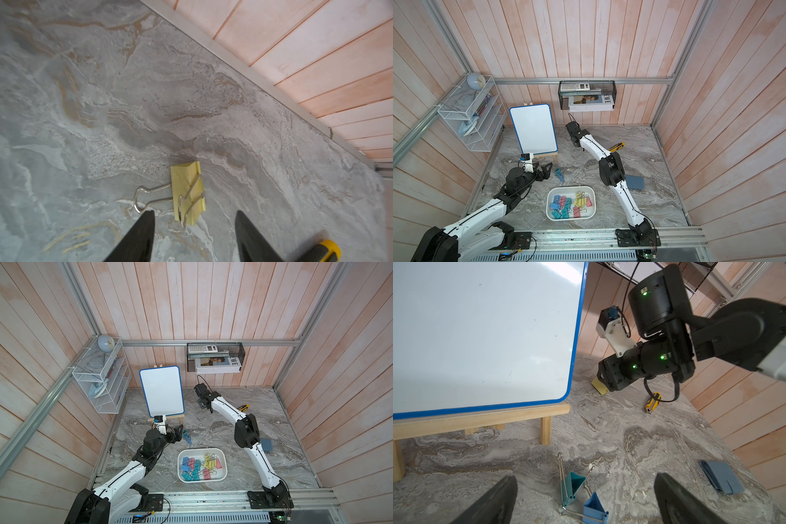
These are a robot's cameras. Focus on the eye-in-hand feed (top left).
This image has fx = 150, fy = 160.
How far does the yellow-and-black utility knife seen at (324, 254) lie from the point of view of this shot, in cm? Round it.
22
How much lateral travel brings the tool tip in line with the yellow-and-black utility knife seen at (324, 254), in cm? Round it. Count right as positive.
19
